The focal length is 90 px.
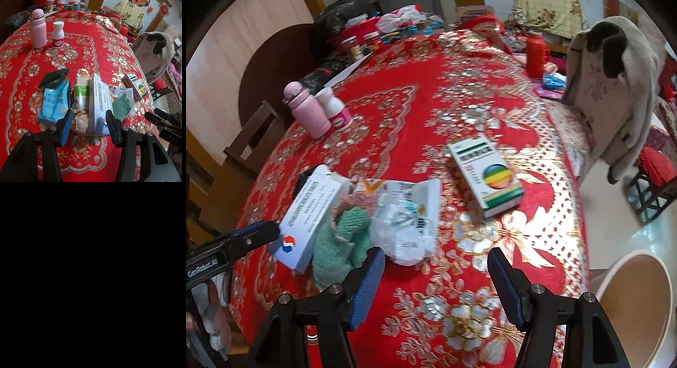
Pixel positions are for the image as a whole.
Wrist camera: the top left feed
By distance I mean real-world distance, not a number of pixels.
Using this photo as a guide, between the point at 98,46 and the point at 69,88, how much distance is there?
28.4 centimetres

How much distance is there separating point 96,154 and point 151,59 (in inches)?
35.44

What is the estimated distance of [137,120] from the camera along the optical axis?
24.9 cm

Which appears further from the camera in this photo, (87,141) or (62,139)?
(87,141)

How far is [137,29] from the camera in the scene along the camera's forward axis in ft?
6.72

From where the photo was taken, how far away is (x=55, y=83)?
0.648 ft

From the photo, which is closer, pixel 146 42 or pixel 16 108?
pixel 16 108

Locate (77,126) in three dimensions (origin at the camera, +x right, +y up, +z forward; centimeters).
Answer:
(-2.1, -5.4, 12.5)

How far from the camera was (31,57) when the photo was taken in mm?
252

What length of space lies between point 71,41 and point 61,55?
0.369 ft

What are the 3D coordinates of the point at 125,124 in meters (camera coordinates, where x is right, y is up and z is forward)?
(0.105, -0.099, 0.232)

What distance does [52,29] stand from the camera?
0.38 m

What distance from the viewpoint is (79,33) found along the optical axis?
405 mm

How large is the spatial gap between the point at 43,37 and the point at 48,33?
14.0 cm

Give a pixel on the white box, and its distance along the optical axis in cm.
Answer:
(99, 106), 14.2 cm

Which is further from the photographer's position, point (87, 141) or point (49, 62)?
point (49, 62)

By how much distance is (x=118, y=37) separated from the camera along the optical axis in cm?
52.6

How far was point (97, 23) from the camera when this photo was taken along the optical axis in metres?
0.53
